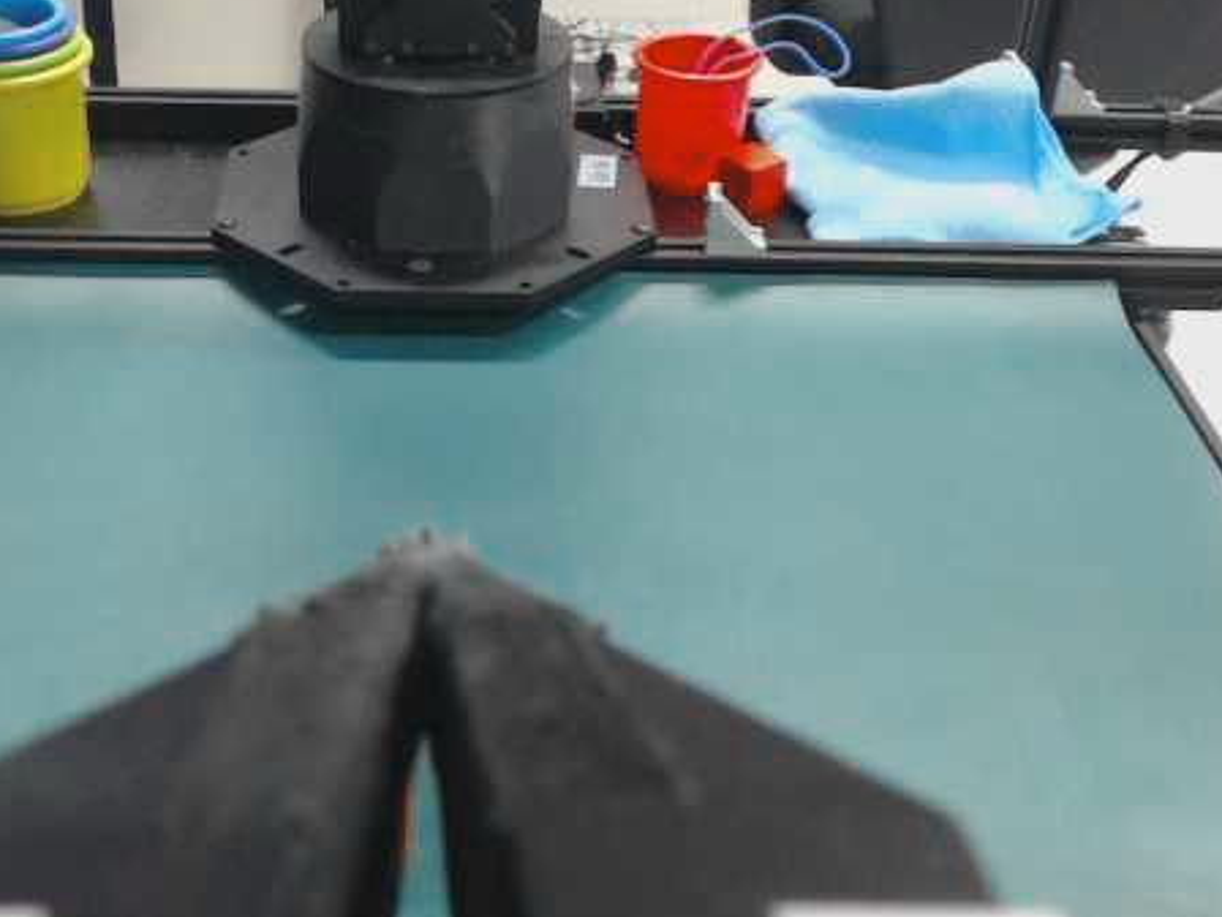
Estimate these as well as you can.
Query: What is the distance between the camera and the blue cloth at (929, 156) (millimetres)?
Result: 983 mm
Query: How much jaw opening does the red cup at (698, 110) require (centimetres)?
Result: 5.8 cm
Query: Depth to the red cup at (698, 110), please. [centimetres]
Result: 91.8 cm
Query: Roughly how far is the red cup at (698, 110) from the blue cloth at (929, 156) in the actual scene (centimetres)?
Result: 15.8 cm
